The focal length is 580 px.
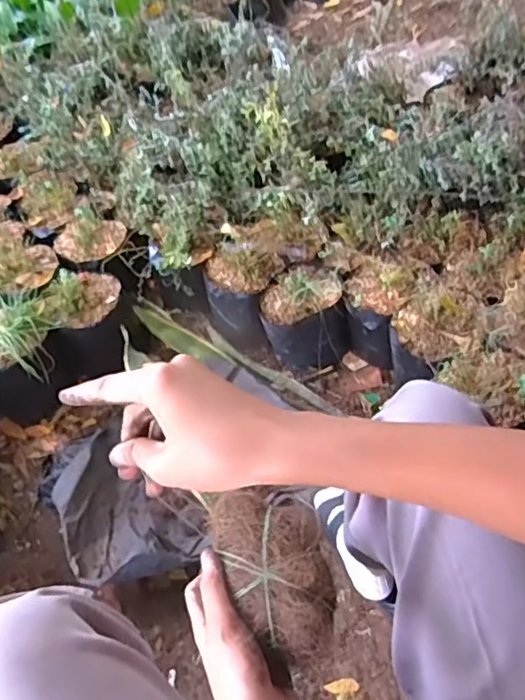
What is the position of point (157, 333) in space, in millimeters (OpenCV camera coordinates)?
(-211, -33, 1192)

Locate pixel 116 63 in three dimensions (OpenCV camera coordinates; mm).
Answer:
(-352, -694, 1430)

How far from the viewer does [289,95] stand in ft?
3.91

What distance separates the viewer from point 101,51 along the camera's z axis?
1.41 meters

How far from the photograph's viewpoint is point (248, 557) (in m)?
0.40

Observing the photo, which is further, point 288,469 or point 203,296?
point 203,296

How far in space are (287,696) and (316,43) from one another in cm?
191.8

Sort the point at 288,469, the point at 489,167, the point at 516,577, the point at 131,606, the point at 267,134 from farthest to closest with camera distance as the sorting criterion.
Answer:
the point at 267,134, the point at 489,167, the point at 131,606, the point at 516,577, the point at 288,469

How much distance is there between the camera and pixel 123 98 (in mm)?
1352

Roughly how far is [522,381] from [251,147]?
71.0 cm

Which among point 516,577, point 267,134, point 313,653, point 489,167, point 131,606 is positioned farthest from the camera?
point 267,134

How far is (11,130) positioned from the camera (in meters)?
1.45

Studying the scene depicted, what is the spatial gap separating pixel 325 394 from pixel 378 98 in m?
0.64

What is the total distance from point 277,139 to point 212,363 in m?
0.45

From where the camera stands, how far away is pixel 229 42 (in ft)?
4.51

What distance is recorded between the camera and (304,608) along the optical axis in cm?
38.2

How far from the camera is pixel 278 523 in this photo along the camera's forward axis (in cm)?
41.6

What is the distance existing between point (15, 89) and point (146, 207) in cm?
57.8

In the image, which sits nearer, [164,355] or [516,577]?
[516,577]

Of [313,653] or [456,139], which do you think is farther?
[456,139]

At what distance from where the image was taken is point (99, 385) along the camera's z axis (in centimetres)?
34.3

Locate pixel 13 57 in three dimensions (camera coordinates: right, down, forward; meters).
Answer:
(-0.594, -0.701, 1.425)

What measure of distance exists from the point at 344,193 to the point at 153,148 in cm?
39.1
